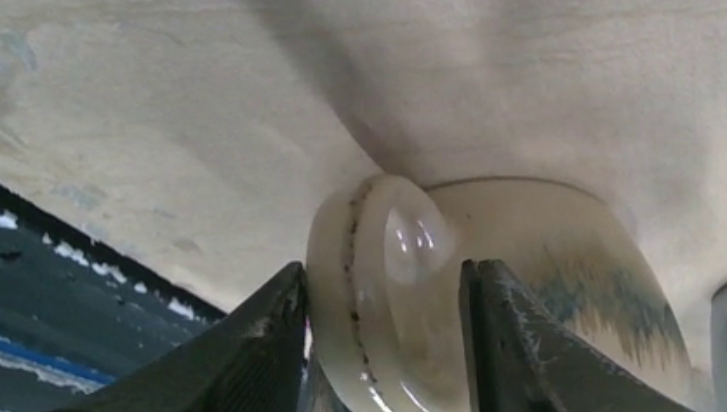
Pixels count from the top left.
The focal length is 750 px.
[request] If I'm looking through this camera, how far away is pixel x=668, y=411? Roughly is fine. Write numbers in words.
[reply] seventy-five millimetres
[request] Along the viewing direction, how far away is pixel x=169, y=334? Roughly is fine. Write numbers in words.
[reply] two hundred sixty-nine millimetres
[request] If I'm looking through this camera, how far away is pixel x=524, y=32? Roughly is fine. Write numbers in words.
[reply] one hundred forty-two millimetres
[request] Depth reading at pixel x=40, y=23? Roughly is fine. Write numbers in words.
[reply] one hundred thirty-four millimetres
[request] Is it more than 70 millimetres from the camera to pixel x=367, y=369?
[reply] yes
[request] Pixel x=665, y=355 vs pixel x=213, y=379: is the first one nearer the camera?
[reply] no
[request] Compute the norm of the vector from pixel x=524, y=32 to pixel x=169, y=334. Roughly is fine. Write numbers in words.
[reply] one hundred seventy-eight millimetres
